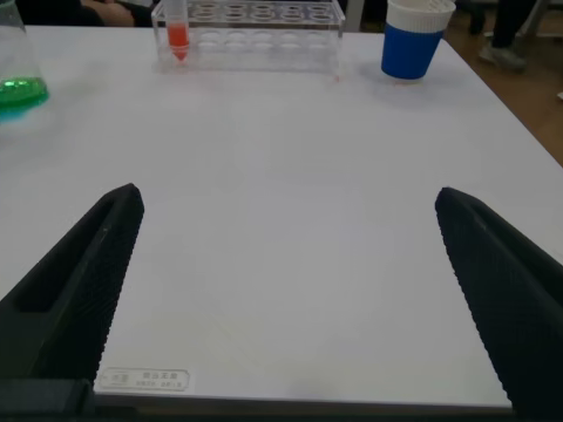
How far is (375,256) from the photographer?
11.47 inches

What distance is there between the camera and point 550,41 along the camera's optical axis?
109.20 inches

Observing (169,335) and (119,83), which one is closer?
(169,335)

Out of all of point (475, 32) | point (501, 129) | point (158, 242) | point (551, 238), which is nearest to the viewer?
point (158, 242)

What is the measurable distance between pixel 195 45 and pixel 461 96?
35.3 cm

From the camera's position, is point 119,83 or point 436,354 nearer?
point 436,354

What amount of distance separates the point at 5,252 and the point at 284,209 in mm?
218

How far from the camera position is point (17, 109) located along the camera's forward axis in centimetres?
41.8

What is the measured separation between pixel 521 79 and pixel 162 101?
8.212 ft

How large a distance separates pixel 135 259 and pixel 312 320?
135 millimetres

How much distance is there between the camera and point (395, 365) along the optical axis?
9.07 inches

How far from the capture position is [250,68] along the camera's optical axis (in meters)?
0.520

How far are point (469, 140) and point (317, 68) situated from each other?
0.220 m

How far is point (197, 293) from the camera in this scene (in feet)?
0.844

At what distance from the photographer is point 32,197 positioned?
31.5cm

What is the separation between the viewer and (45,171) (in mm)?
342

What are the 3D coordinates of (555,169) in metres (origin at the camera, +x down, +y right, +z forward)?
(-0.041, 0.267, 0.384)

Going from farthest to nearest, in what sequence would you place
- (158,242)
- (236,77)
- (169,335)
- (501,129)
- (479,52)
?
(479,52) > (236,77) > (501,129) > (158,242) > (169,335)

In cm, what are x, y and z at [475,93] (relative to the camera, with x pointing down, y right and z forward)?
(-15.0, 24.6, 49.7)

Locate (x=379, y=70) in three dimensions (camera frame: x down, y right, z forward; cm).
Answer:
(-19.3, 13.4, 53.2)

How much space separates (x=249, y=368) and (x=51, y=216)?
0.208m

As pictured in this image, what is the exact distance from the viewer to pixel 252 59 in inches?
20.70

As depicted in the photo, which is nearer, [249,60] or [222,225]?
[222,225]
